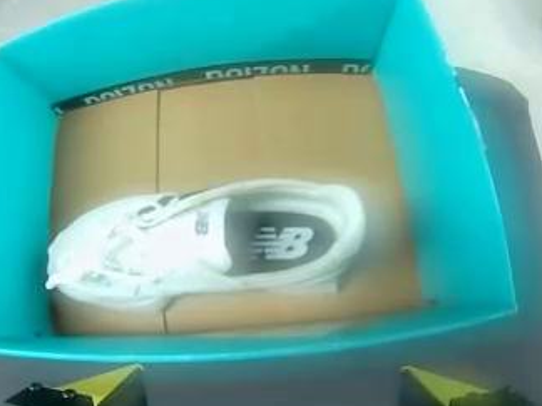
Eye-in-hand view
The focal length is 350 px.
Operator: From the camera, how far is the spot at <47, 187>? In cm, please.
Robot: The camera sees the spot at <47, 187> at a depth of 35.1 cm.
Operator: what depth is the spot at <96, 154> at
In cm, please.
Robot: The camera sees the spot at <96, 154> at a depth of 36.8 cm.
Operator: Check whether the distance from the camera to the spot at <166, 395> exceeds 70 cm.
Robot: No
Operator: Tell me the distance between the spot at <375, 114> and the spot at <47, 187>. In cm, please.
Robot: The straight-line distance between the spot at <375, 114> and the spot at <47, 187> is 38.0 cm.
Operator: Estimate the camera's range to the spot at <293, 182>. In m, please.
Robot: The camera is separated from the spot at <293, 182> by 0.268 m.
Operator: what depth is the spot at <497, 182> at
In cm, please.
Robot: The spot at <497, 182> sits 35.4 cm from the camera.
